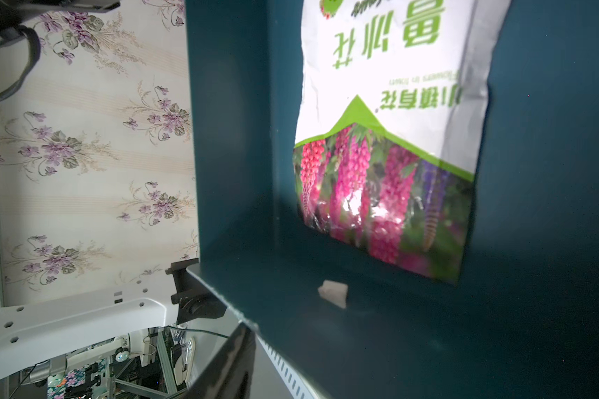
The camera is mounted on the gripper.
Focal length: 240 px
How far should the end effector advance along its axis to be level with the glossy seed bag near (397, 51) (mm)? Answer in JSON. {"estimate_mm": 51}
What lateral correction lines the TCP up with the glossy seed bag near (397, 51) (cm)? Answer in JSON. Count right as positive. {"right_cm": 3.6}
